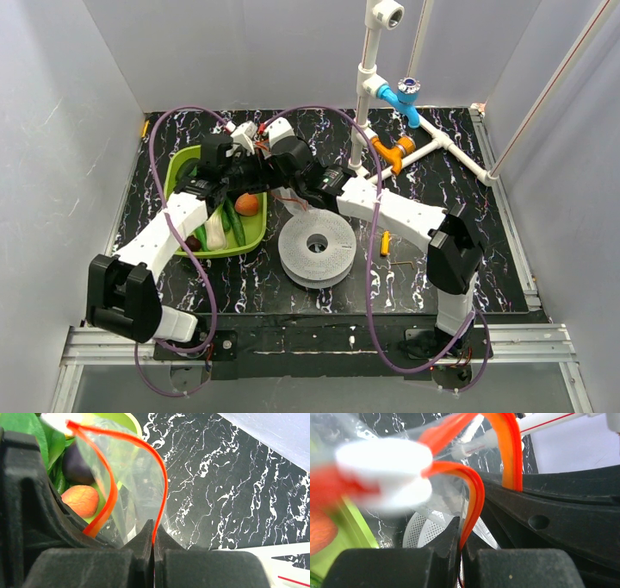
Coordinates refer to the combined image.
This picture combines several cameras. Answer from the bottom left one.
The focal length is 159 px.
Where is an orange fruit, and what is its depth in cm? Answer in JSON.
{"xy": [80, 500], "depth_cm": 26.8}
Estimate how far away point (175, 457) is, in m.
0.392
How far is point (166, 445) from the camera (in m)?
0.394
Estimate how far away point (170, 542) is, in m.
0.089
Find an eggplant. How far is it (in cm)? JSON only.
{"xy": [74, 467], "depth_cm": 27.5}
